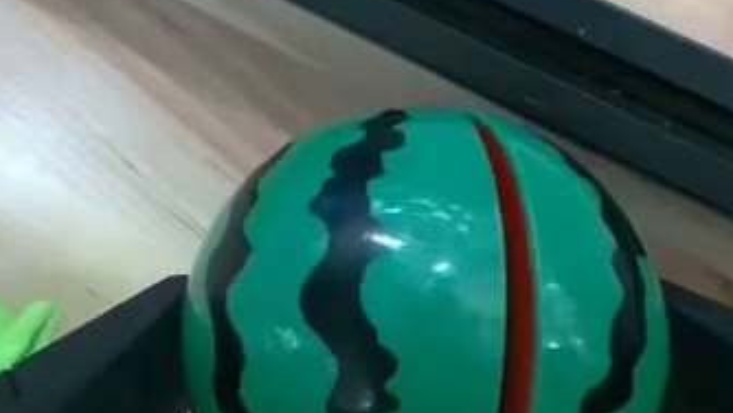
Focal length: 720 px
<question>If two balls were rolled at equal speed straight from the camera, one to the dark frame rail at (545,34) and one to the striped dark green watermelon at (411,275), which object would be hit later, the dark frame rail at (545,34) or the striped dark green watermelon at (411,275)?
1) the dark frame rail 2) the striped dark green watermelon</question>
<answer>1</answer>
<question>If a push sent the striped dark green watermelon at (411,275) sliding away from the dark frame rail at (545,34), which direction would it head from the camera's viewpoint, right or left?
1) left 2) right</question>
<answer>1</answer>
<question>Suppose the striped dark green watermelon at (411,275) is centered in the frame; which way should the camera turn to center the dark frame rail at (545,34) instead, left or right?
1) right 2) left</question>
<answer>1</answer>
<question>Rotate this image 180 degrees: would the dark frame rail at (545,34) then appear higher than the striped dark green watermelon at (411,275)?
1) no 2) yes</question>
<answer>1</answer>
